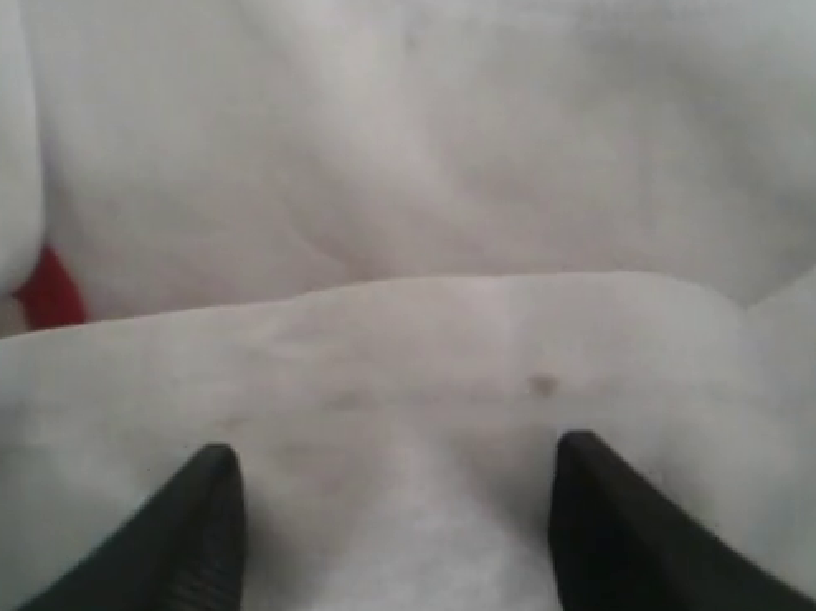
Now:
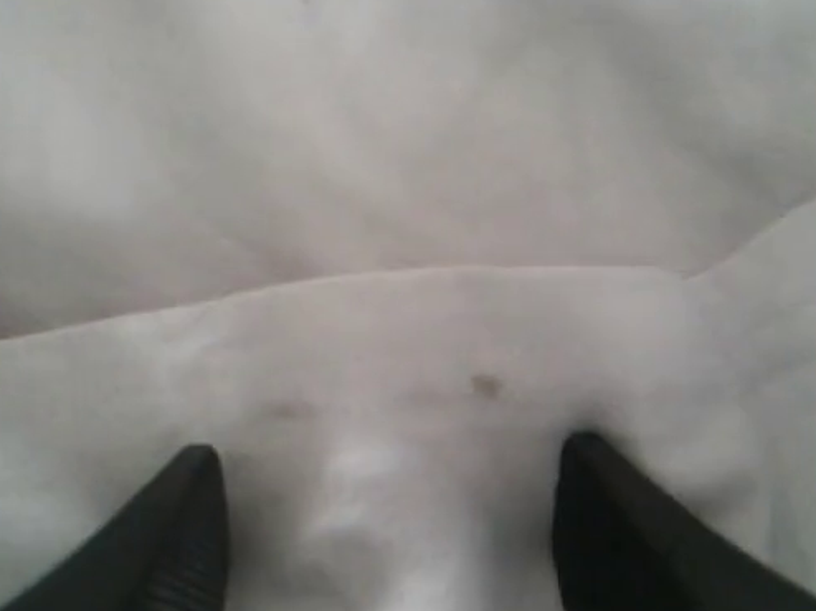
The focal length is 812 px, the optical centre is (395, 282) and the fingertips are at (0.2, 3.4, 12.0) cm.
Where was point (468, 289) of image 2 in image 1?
[527, 296]
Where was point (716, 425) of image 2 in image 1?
[763, 434]
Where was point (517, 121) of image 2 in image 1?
[594, 156]
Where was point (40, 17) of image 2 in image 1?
[165, 41]
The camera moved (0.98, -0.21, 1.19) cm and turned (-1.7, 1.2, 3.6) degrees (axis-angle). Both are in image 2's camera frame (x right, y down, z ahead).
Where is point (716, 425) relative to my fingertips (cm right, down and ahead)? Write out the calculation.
Match in image 1: (763, 434)
Lens distortion: small, but the point shifts too little to triangulate reliably
Depth by eye: about 12.4 cm
Right of the camera = (x - centre x) * depth / focal length = (716 - 395) * 12.4 / 812 = 4.9 cm
Down from the camera = (y - centre y) * depth / focal length = (425 - 282) * 12.4 / 812 = 2.2 cm
Offset = (right, down, depth) - fingertips = (4.9, 2.2, 12.4) - (0.2, 3.4, 12.0) = (4.7, -1.2, 0.4) cm
Between the fingers? maybe
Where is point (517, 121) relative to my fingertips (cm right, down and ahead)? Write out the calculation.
Match in image 1: (594, 156)
Lens distortion: small
Without the rotation = (594, 156) rotated by (1.7, -1.2, -3.6) degrees = (568, 120)
Disparity in x = 568 - 517 = 51 px
Pixels from centre = 568 - 395 = 173 px
Depth = (focal length * move right - pixels from centre * move ahead) / disparity = (812 * 0.98 - 173 * 1.19) / 51 = (795.76 - 205.87) / 51 = 589.89 / 51 = 11.6 cm
Right of the camera = (x - centre x) * depth / focal length = (517 - 395) * 11.6 / 812 = 1.7 cm
Down from the camera = (y - centre y) * depth / focal length = (121 - 282) * 11.6 / 812 = -2.3 cm
Offset = (right, down, depth) - fingertips = (1.7, -2.3, 11.6) - (0.2, 3.4, 12.0) = (1.5, -5.7, -0.4) cm
Between the fingers? no
